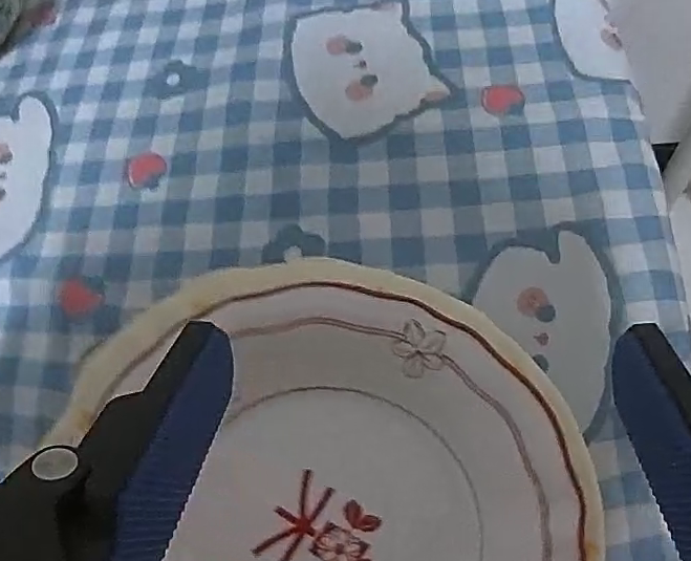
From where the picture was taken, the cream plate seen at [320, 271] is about 248 mm away.
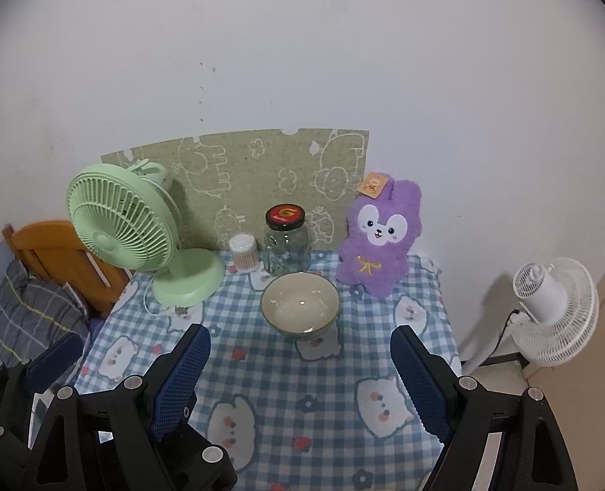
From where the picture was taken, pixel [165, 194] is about 419 mm away.
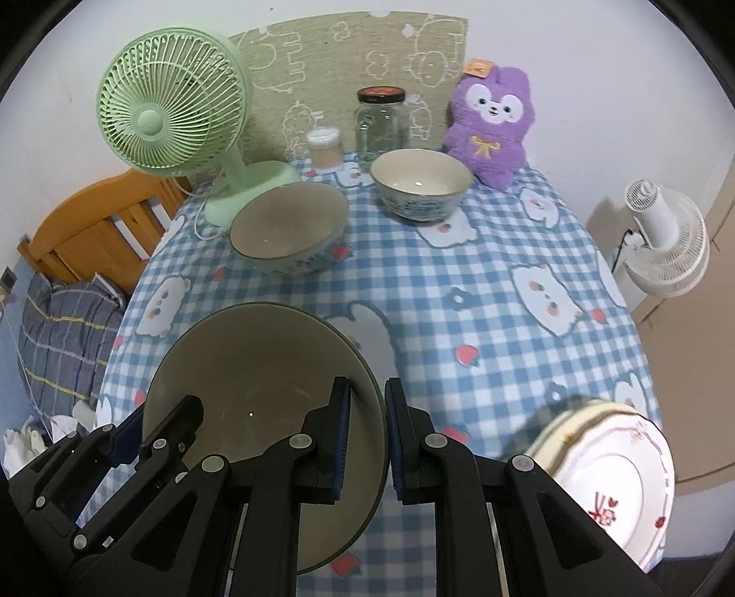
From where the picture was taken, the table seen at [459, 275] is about 300 mm away.
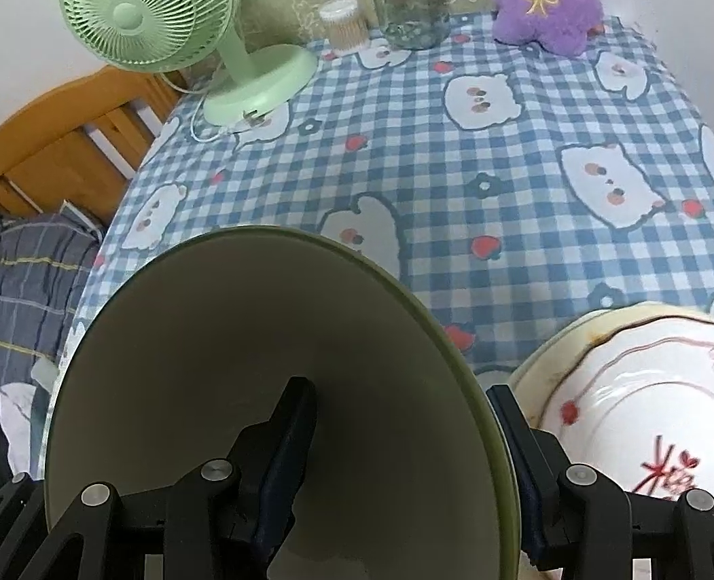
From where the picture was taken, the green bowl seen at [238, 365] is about 116 mm away.
